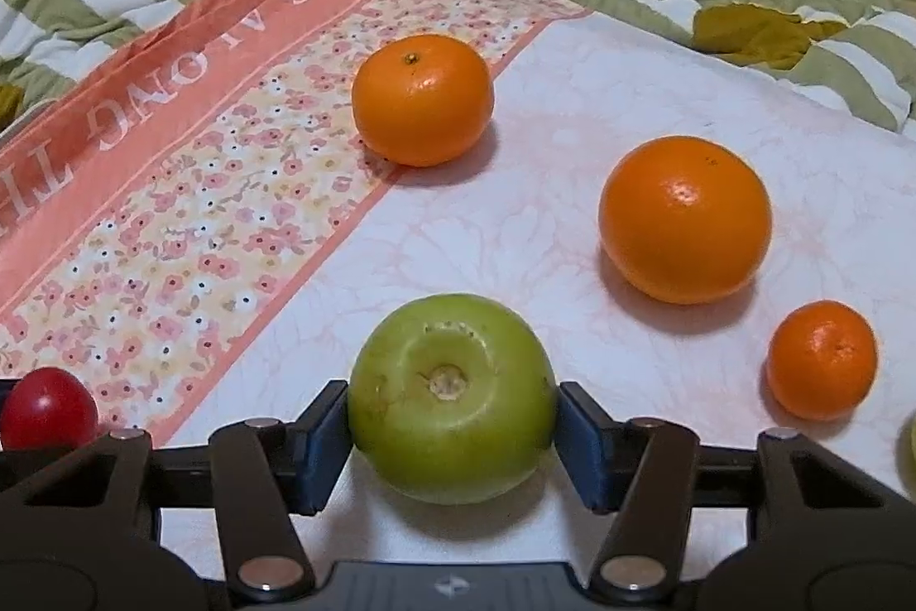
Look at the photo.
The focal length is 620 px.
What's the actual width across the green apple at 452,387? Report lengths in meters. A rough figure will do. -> 0.04 m
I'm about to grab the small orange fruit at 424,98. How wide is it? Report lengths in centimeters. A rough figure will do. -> 6 cm wide.
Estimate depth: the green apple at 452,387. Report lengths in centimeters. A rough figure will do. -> 13 cm.
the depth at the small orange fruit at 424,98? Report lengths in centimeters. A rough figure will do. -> Around 23 cm.
